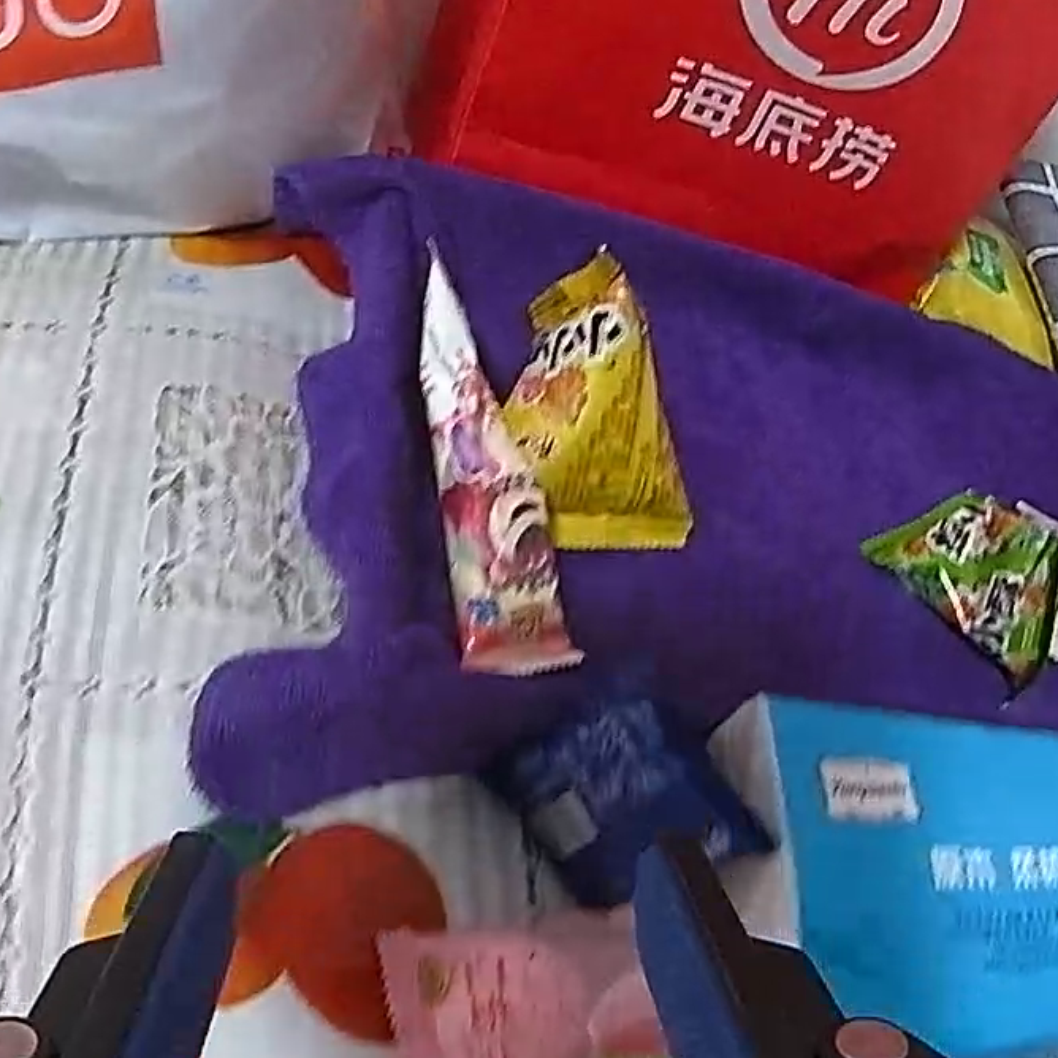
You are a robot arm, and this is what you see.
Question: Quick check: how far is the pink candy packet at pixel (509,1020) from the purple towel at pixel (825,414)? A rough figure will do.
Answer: Close to 27 cm.

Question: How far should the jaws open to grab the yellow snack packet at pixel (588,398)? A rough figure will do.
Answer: The yellow snack packet at pixel (588,398): about 4 cm.

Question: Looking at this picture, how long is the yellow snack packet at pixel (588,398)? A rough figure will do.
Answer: 8 cm or so.

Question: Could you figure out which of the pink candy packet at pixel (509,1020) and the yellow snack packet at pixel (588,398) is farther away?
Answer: the yellow snack packet

